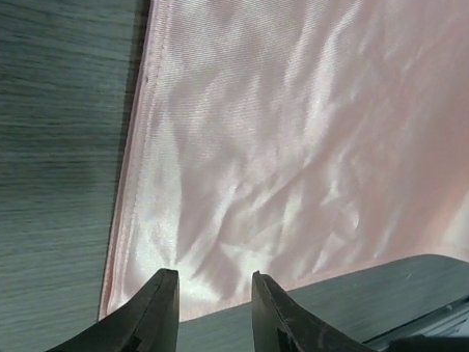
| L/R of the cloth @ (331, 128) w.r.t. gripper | right |
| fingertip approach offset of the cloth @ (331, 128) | 103 mm |
